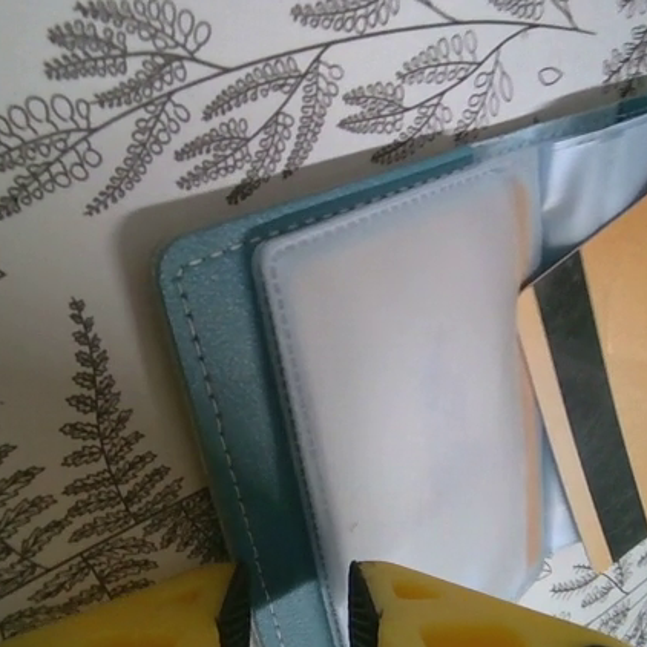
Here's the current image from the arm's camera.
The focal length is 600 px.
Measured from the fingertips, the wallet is 4.3 cm away.
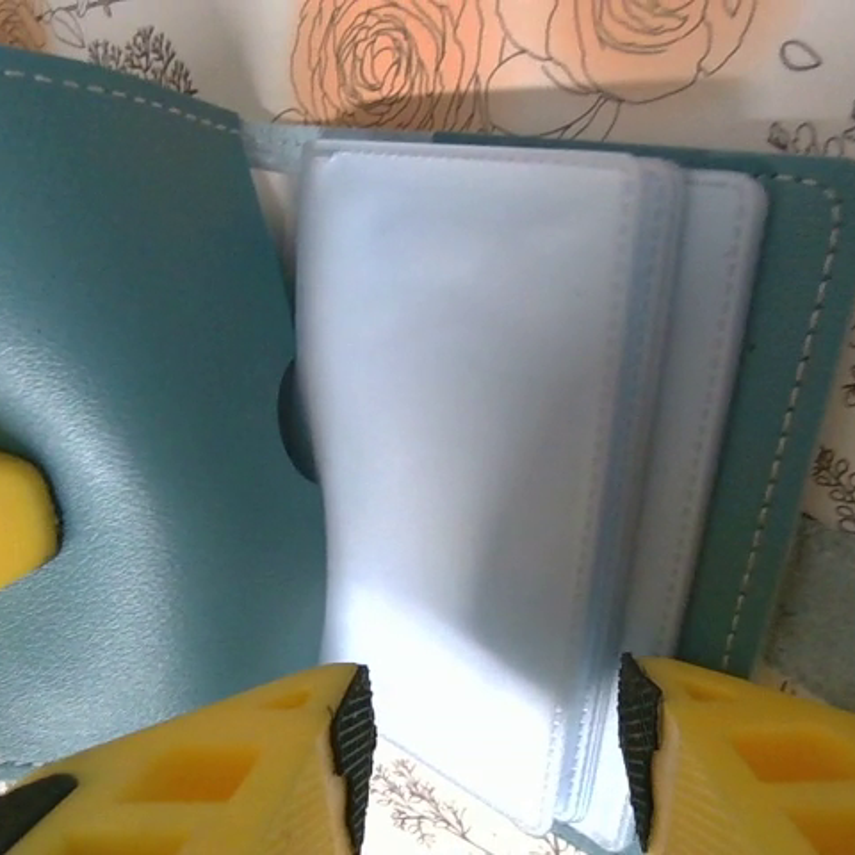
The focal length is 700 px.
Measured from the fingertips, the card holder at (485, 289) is 5.3 cm away.
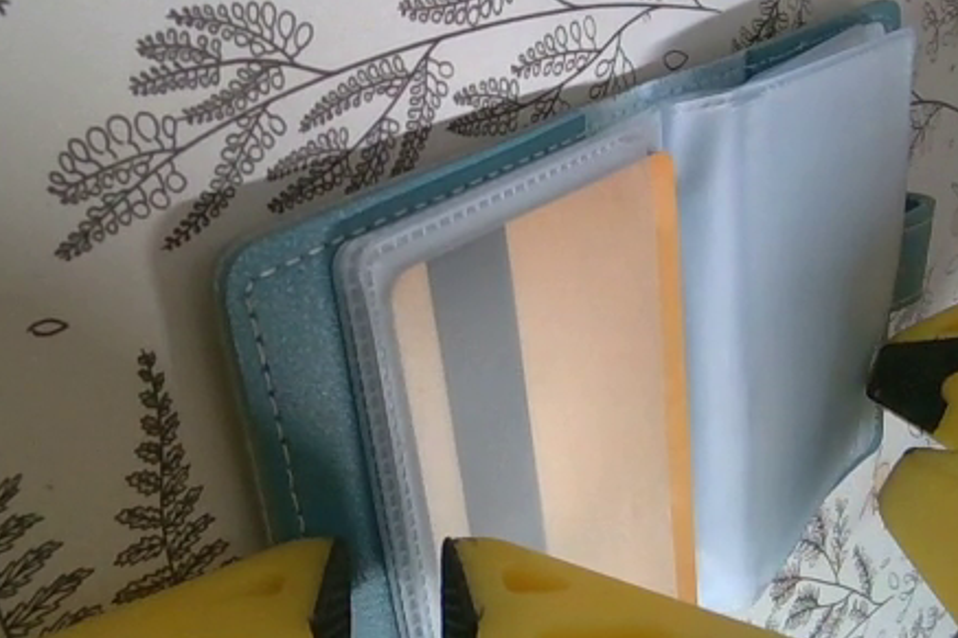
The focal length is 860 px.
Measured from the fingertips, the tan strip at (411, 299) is 3.1 cm away.
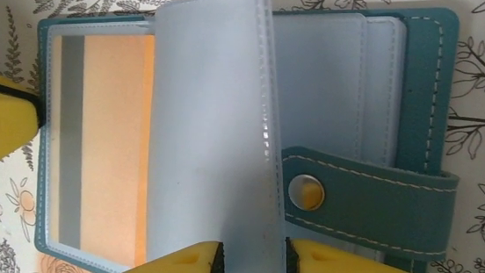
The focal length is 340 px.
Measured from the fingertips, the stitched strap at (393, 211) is 3.8 cm away.
